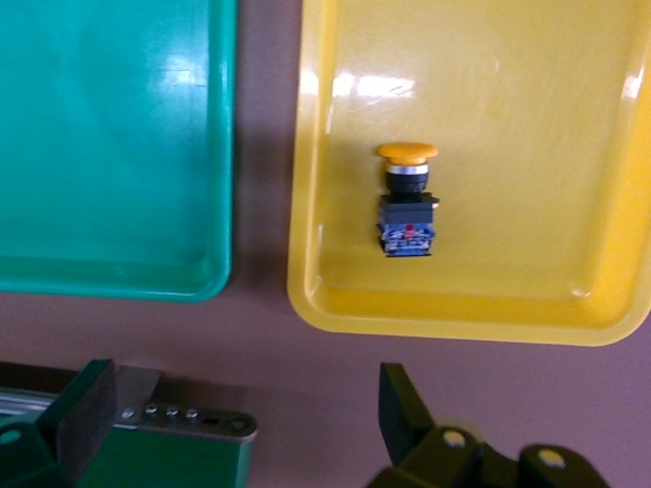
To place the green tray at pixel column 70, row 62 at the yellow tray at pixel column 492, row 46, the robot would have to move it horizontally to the right in the image.
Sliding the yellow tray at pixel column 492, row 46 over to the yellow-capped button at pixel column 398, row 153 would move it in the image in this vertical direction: down.
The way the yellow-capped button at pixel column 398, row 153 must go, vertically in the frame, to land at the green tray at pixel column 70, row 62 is up.
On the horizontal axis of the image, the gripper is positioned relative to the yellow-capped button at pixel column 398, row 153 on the left.
